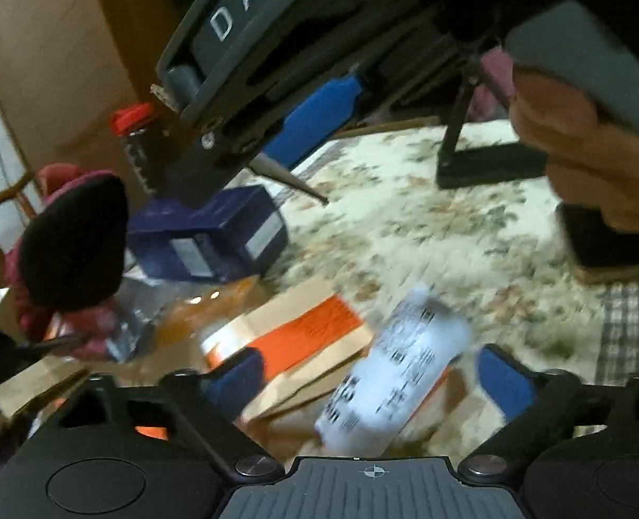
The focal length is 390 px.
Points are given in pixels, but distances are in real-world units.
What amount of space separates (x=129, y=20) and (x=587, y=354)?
2.739ft

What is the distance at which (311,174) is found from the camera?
45.3cm

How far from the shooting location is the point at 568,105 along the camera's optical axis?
0.262 feet

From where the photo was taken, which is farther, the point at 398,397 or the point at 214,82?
the point at 398,397

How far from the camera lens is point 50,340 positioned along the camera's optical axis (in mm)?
199

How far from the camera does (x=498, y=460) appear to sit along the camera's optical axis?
58 millimetres

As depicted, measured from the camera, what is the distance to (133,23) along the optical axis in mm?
597

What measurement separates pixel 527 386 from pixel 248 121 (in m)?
0.10

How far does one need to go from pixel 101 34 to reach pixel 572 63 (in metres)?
0.80

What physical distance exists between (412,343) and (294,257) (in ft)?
0.58

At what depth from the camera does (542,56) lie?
0.07 meters

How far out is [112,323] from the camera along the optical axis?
8.97 inches

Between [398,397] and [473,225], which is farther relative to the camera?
[473,225]

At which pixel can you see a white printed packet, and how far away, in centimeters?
(395, 374), 15.4 centimeters

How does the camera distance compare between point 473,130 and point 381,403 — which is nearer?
point 381,403

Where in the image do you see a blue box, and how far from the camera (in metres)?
(209,237), 0.292 metres

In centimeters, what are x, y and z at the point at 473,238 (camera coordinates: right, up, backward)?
(10.5, 1.4, -25.7)

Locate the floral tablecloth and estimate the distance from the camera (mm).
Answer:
(461, 227), 272 mm

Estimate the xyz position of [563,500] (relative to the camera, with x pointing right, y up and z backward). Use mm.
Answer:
(36, -38, -43)

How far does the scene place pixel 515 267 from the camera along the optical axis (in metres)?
0.22
